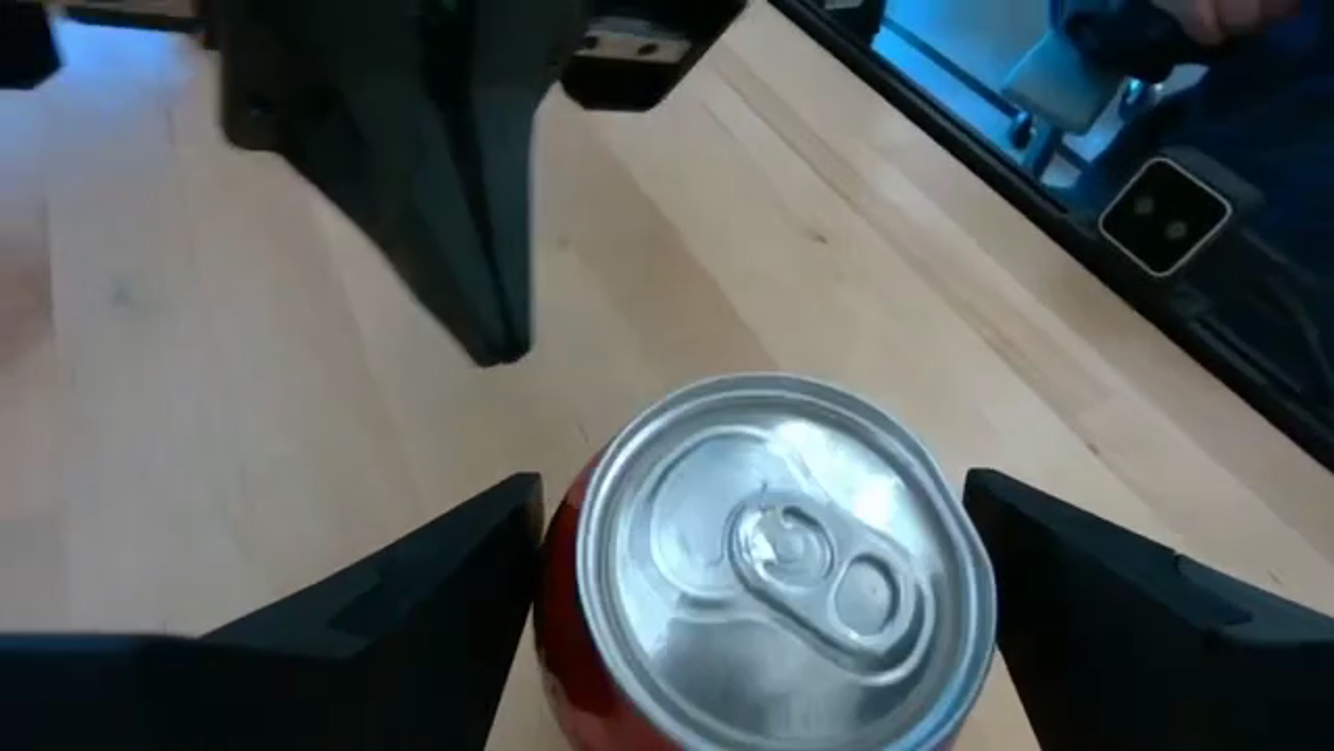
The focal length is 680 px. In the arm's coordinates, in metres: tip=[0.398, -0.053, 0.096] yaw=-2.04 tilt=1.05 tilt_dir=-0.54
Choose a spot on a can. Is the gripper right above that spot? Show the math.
Can: pixel (766, 608)
Where the gripper would land: (735, 500)
Offset right in the image ≈ -0.001 m
Offset up in the image ≈ -0.024 m
Image right, in the arm's axes = (cos(yaw), sin(yaw)) = (cos(-2.04), sin(-2.04)) = (-0.452, -0.892)
Image up, in the arm's axes = (-sin(yaw), cos(yaw)) = (0.892, -0.452)
Move = offset right * image right + offset up * image up = -0.001 * (-0.452, -0.892) + (-0.024) * (0.892, -0.452) = (-0.021, 0.012) m
Target = tip + move = (0.398, -0.053) + (-0.021, 0.012) = (0.377, -0.041) m
Length of the move = sqrt((-0.021)^2 + 0.012^2) = 0.024 m
Lined up (within 0.02 m)? 0.024 >= 0.02, so no
